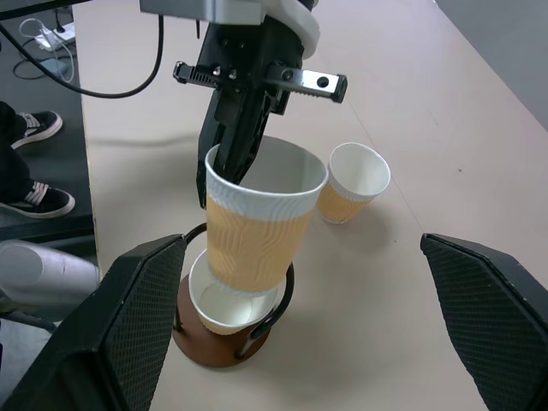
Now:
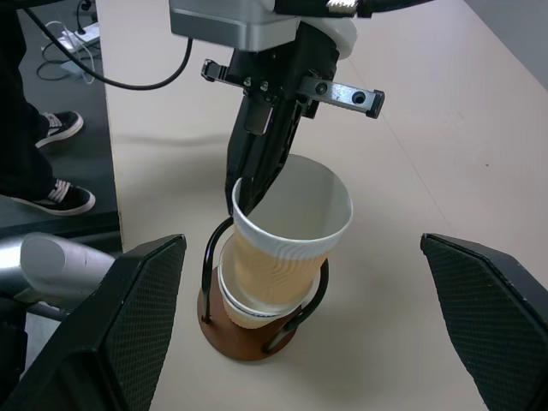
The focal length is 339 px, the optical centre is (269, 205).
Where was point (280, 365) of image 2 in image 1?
[252, 370]
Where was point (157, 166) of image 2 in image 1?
[132, 173]
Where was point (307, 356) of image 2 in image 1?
[279, 361]
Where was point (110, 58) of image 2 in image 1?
[86, 63]
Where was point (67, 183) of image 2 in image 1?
[45, 185]
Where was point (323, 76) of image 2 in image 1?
moved
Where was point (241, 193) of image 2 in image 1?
moved
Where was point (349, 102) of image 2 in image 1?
moved
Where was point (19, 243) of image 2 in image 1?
out of view
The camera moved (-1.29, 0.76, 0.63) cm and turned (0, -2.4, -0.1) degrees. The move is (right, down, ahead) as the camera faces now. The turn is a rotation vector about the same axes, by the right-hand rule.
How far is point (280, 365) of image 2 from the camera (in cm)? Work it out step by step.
In image 1: (252, 370)
Lens distortion: small
Without the rotation = (252, 370) rotated by (0, 2.4, 0.1) degrees = (266, 370)
Disparity in x = 266 - 280 = -14 px
Pixels from centre = 266 - 269 = -3 px
Depth = (focal length · move right - pixels from centre · move ahead) / disparity = (339 · (-1.29) - (-3) · 0.63) / (-14) = (-437.31 - (-1.89)) / (-14) = -435.42 / (-14) = 31.1 cm
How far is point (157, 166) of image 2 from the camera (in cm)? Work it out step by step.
In image 1: (132, 173)
Lens distortion: small
Without the rotation = (132, 173) rotated by (0, 2.4, 0.1) degrees = (148, 173)
Disparity in x = 148 - 157 = -9 px, too small to triangulate
Depth ≈ 39.8 cm
